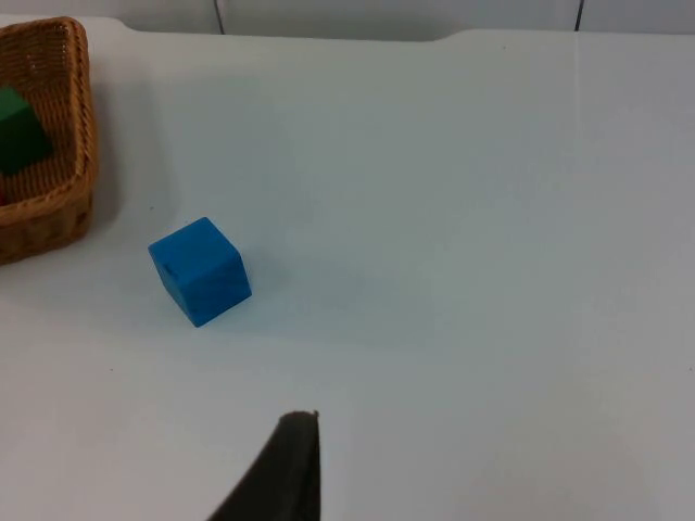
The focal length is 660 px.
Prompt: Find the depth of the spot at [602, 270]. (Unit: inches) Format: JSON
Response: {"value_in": 19.4}

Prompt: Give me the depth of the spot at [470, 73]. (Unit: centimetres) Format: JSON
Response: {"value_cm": 66.7}

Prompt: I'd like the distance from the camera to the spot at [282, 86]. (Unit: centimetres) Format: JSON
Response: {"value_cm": 67.7}

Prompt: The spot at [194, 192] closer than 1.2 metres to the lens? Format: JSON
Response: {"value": true}

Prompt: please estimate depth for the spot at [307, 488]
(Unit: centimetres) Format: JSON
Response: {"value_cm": 9.2}

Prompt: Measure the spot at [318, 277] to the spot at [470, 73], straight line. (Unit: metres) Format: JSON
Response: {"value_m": 0.297}

